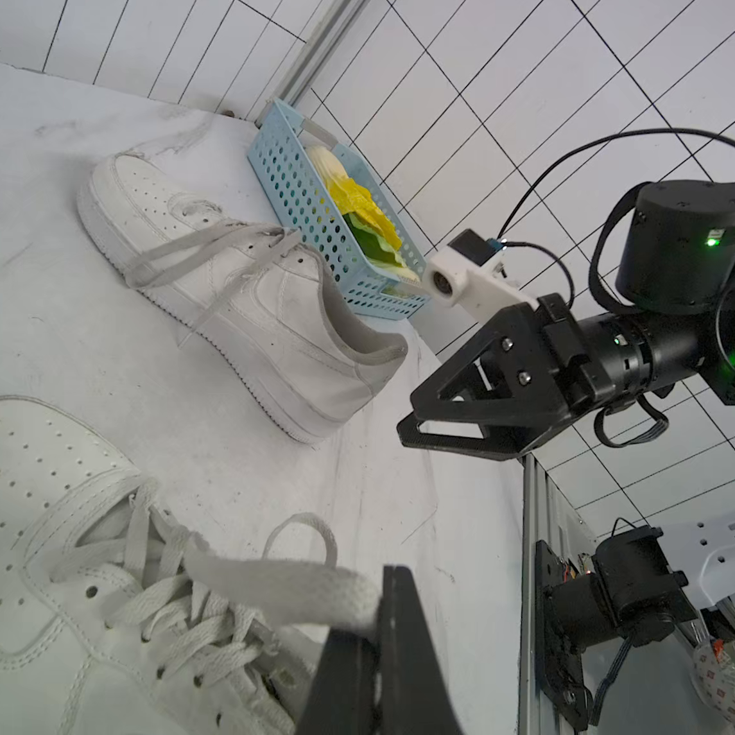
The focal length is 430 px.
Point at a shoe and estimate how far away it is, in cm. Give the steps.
Location: (235, 276)
Edge pixels: (108, 159), (367, 402)
Apparent span = √((367 − 108)² + (402 − 159)²) = 355 px
True span ≈ 25.9 cm
Distance from the camera = focal length × true span / apparent span = 430 × 25.9 / 355 = 31.4 cm
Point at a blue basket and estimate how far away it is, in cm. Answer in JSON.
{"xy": [376, 294], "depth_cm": 54.1}
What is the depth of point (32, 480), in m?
0.171
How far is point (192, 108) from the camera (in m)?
0.588
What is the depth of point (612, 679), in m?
0.499
